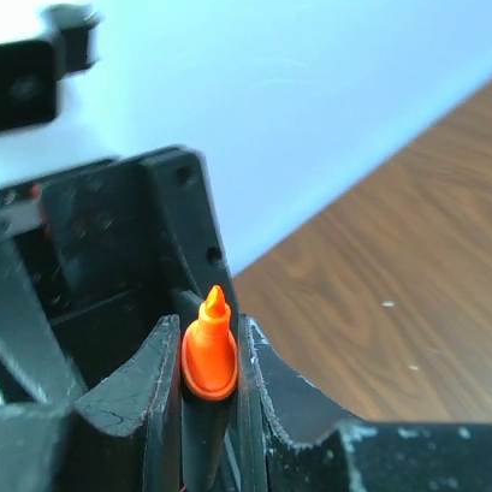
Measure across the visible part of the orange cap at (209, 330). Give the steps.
Real size ~ 2.8 cm
Edges: (209, 292), (209, 399)
Size in pixels = 399 - 292 = 107 px
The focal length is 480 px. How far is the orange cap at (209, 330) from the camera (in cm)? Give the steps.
Distance = focal length * real size / size in pixels = 480 * 2.8 / 107 = 12.6 cm
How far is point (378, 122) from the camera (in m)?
0.699
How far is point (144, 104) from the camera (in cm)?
61.9
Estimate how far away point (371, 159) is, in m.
0.710
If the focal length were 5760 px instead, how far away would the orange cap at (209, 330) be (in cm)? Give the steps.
Distance = focal length * real size / size in pixels = 5760 * 2.8 / 107 = 150.7 cm
